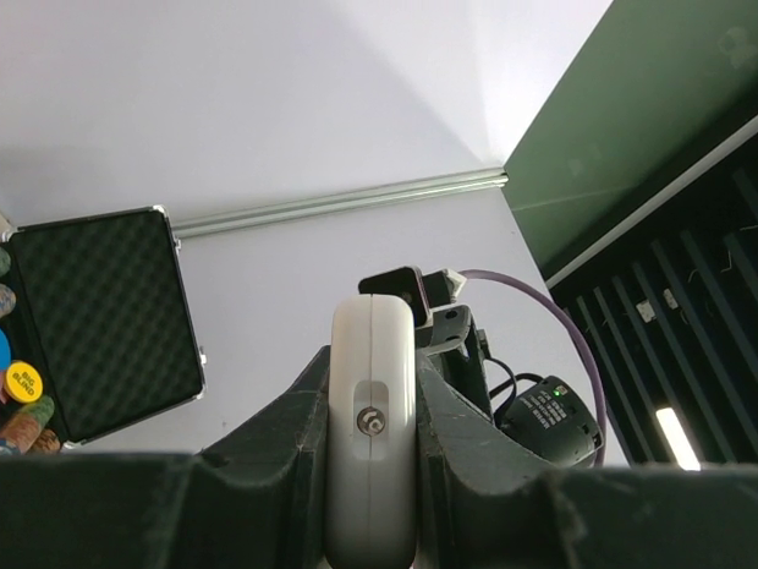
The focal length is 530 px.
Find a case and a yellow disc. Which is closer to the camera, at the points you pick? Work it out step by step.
Case: pixel (98, 327), depth ≈ 73.0 cm
Yellow disc: pixel (22, 384), depth ≈ 62.3 cm
Compare the depths: 62.3 < 73.0
Closer to the camera: yellow disc
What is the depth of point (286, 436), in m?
0.087
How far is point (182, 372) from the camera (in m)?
0.804
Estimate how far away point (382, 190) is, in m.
1.115
